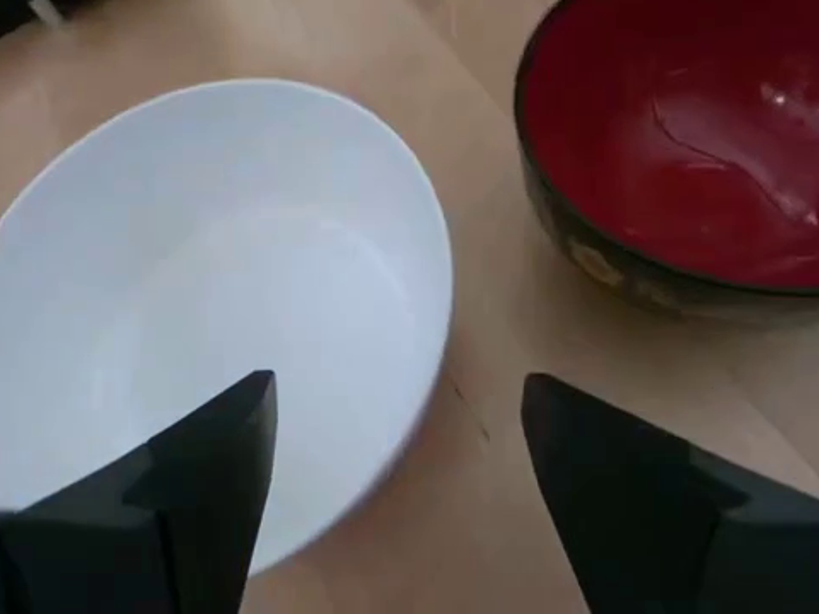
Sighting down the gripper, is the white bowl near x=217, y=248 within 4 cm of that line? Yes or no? No
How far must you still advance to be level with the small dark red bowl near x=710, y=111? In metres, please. 0.086 m
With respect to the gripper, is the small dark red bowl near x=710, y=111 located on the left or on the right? Right
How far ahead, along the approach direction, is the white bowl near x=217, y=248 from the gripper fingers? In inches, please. 5.0 in
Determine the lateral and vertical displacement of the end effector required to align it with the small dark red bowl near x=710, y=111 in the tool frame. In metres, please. Right: 0.100 m; up: 0.053 m
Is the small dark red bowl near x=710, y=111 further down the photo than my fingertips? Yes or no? No
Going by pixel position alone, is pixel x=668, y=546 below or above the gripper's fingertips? Below
